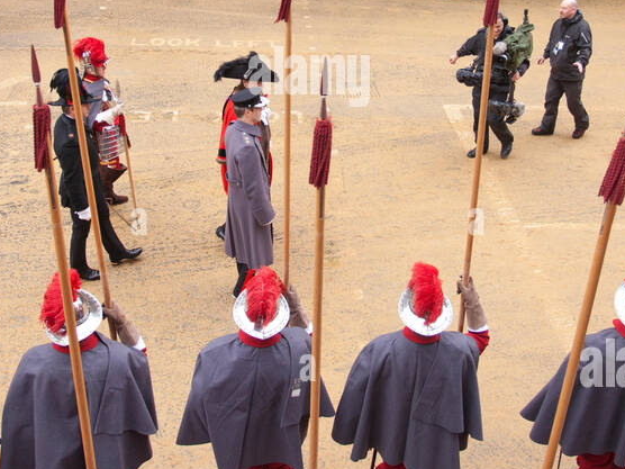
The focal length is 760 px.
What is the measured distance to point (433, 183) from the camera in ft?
27.9

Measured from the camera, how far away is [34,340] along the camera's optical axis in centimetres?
609

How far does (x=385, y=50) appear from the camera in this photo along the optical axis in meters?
12.1

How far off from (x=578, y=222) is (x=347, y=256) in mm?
2513

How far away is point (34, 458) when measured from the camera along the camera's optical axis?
4.16 meters

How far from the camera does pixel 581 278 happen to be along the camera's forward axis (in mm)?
7032

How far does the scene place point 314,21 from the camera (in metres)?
13.2

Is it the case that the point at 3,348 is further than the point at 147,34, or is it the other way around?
the point at 147,34

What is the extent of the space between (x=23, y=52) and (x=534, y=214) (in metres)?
8.03

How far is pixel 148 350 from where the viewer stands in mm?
6087

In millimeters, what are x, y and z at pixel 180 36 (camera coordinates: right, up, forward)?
(-2205, 3303, 12305)

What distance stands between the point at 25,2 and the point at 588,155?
10338 millimetres

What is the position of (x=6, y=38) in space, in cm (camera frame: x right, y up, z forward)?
(-497, 317, 1195)

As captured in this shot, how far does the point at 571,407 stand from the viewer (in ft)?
14.3

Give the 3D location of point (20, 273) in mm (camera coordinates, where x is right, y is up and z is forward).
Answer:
(-2601, -328, 6863)

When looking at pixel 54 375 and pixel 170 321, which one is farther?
pixel 170 321

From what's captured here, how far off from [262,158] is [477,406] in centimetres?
273

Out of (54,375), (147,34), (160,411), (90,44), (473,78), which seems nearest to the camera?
(54,375)

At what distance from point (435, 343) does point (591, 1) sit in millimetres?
13212

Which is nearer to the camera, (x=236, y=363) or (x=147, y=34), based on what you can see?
(x=236, y=363)

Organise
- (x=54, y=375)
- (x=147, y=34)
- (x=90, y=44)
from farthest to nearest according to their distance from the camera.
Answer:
(x=147, y=34) → (x=90, y=44) → (x=54, y=375)

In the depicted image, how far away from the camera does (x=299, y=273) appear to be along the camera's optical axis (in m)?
6.99

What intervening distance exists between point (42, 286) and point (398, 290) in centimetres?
312
